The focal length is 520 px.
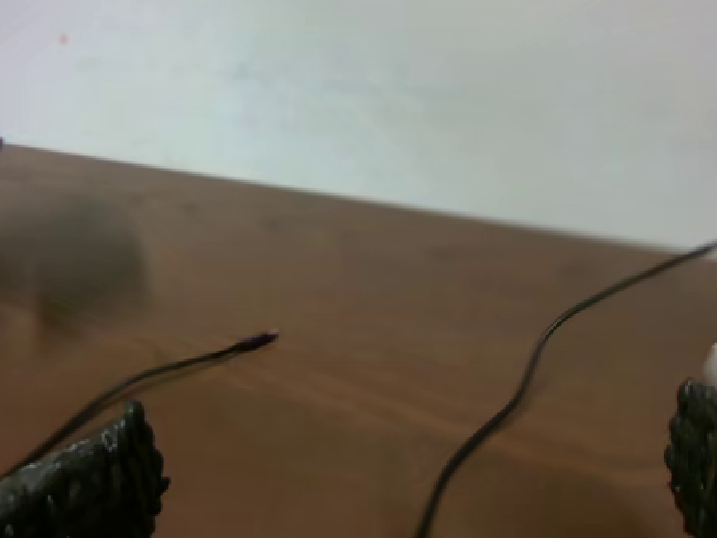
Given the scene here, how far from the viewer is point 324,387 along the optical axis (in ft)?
1.208

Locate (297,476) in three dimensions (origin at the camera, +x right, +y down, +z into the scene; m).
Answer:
(-0.034, 0.120, 0.305)

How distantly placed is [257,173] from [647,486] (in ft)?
1.868

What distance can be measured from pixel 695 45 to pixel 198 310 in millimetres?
516

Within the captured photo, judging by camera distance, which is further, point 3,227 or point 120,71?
point 120,71

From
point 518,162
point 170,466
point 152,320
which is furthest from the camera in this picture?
point 518,162

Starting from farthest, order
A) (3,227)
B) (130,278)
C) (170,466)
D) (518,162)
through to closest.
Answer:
(3,227), (518,162), (130,278), (170,466)

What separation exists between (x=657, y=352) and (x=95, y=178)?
2.367ft

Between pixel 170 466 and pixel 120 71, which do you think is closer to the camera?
pixel 170 466

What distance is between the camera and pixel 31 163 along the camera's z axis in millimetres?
793

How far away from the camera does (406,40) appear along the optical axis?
0.549 meters

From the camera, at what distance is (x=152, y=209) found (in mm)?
644

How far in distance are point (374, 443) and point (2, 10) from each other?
0.787 metres

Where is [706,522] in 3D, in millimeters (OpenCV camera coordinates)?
(59, 43, 83)

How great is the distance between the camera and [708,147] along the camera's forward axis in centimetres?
49.2

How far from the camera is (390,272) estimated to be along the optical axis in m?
0.505

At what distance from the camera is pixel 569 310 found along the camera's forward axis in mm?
444

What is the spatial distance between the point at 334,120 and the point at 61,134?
0.447 meters

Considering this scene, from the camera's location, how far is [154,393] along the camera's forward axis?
369 millimetres

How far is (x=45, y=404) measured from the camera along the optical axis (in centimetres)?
36.2

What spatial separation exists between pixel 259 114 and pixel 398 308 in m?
0.346

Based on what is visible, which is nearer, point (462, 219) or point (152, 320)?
point (152, 320)

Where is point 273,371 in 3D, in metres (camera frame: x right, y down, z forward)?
(-0.061, 0.074, 0.385)
